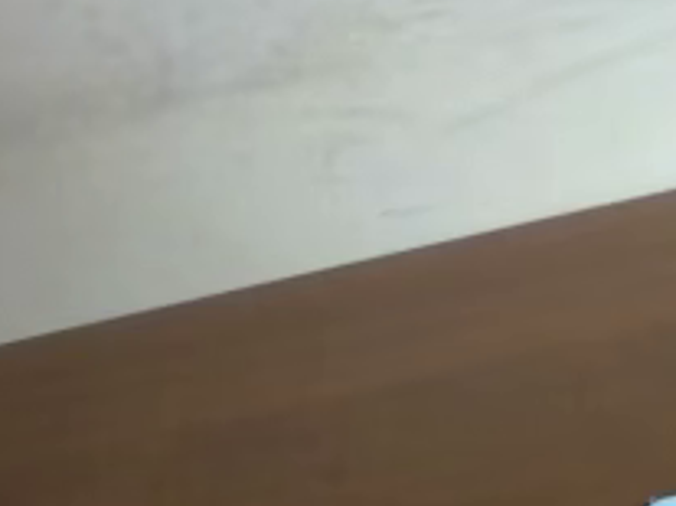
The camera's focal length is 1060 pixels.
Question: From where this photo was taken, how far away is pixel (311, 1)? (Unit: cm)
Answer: 59.1

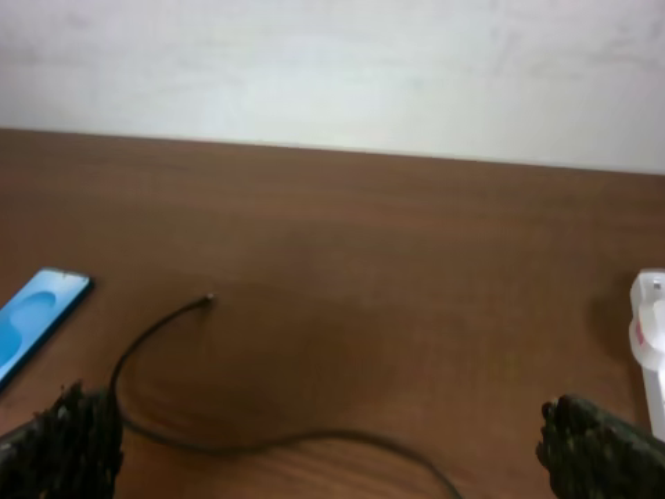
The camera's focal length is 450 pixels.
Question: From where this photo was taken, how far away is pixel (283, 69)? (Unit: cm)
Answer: 57.3

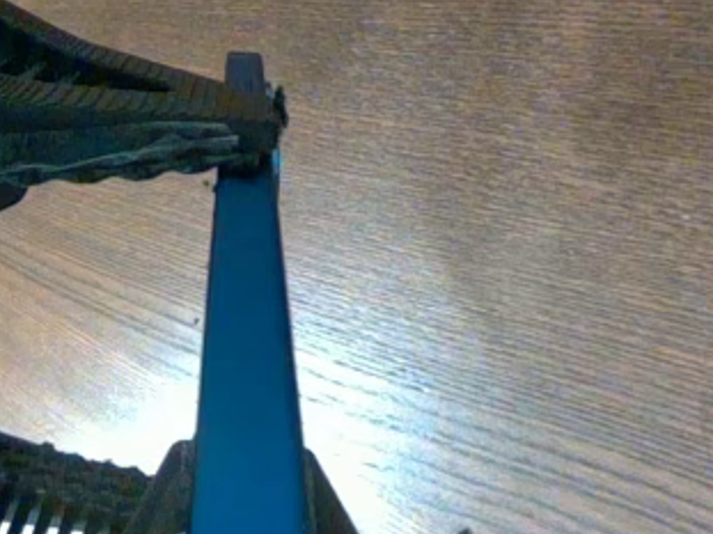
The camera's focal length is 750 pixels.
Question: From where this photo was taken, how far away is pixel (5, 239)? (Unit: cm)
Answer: 38.0

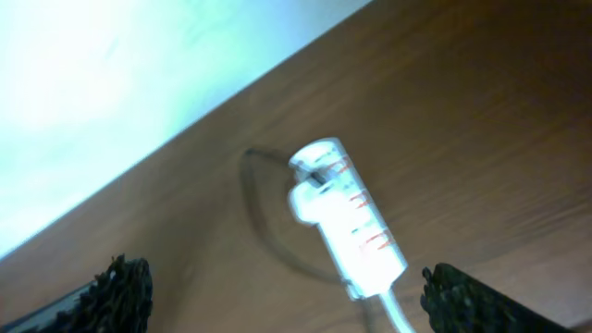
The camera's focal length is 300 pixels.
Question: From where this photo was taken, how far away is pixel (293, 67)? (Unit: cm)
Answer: 52.6

